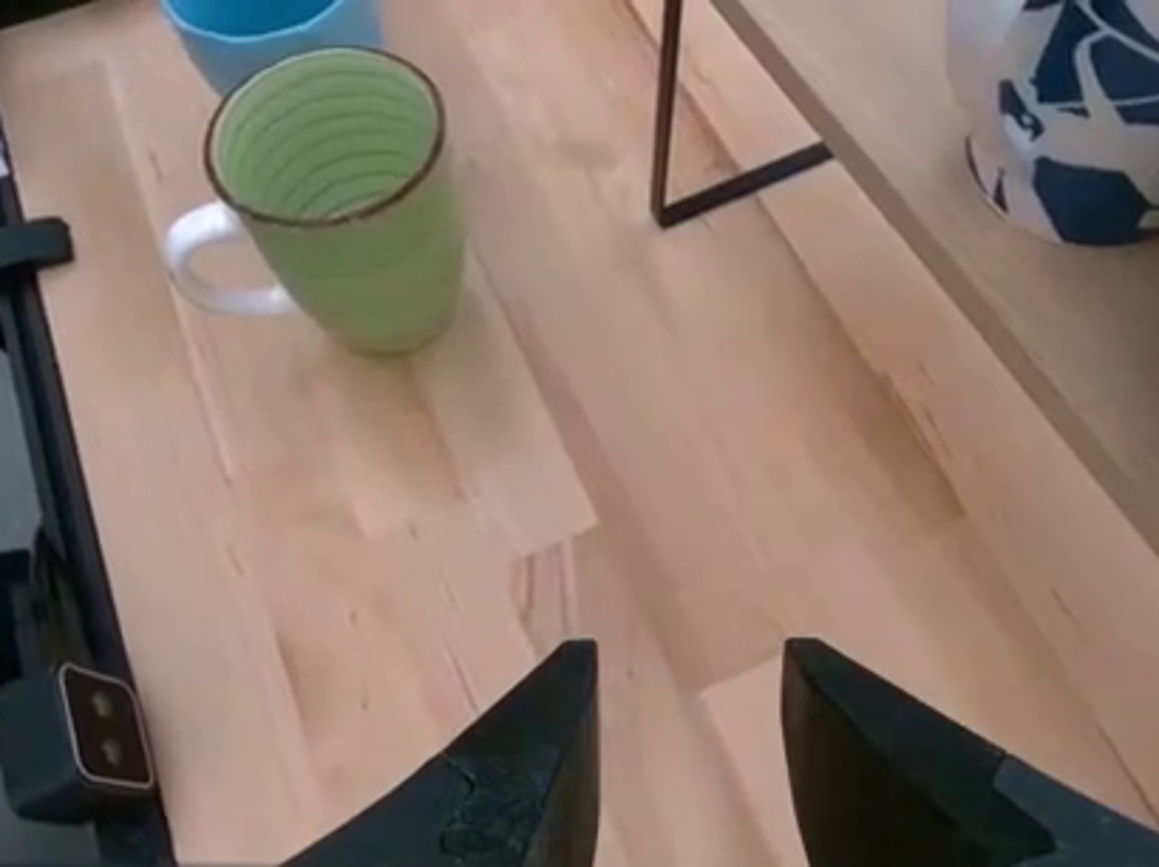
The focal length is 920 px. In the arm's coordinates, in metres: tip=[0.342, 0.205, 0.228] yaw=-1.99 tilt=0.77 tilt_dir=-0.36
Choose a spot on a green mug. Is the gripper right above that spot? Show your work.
Green mug: at (332, 182)
Spot straight below the gripper: (680, 833)
Error right in the image: about -0.138 m
Error up in the image: about 0.251 m
Image right, in the arm's axes = (cos(yaw), sin(yaw)) = (cos(-1.99), sin(-1.99)) = (-0.407, -0.913)
Image up, in the arm's axes = (-sin(yaw), cos(yaw)) = (0.913, -0.407)
Move = error right * image right + error up * image up = -0.138 * (-0.407, -0.913) + 0.251 * (0.913, -0.407) = (0.285, 0.024) m
New position = tip + move = (0.342, 0.205) + (0.285, 0.024) = (0.627, 0.229) m
Distance to move = sqrt(0.285^2 + 0.024^2) = 0.286 m
Lined up (within 0.02 m)? 0.286 >= 0.02, so no
